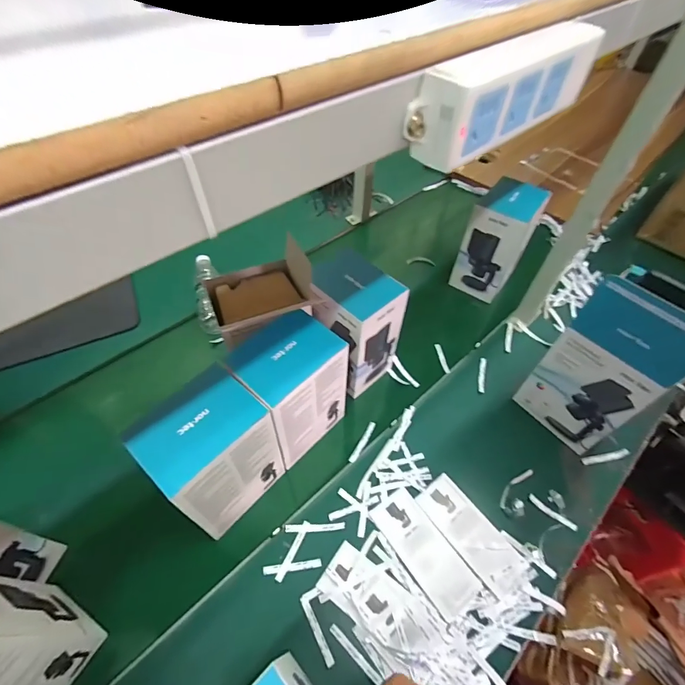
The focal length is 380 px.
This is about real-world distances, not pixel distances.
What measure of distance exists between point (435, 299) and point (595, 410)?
0.523 meters

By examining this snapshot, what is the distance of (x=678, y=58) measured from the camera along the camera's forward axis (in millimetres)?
481

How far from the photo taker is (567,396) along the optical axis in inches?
25.55

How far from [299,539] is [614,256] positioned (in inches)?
41.14

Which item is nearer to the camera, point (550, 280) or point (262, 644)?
point (262, 644)

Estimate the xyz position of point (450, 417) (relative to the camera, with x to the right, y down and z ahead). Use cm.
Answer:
(21.9, 15.2, 76.6)

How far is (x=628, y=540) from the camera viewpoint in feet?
4.002

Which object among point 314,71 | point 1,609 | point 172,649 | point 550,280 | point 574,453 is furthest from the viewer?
point 550,280

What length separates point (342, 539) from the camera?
23.49 inches

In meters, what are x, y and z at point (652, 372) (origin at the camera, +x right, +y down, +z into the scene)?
(0.426, 0.041, 0.517)

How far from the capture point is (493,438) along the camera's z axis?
2.429 ft

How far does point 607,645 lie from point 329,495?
2.018ft

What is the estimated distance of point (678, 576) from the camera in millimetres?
1124

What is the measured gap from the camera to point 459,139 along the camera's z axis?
22.2 cm

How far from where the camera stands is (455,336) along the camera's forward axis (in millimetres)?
1027

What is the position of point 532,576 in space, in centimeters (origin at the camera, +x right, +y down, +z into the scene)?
(28.7, 35.3, 56.9)

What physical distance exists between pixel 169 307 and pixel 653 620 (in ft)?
4.040

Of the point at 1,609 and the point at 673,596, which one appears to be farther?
the point at 673,596

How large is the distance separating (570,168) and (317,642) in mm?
1537

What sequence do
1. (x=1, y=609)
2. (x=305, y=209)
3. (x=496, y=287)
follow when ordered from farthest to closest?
(x=305, y=209) > (x=496, y=287) > (x=1, y=609)

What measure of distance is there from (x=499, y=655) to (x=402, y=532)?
193mm

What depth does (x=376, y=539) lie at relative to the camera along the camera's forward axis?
1.965ft

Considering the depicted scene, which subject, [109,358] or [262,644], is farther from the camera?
[109,358]
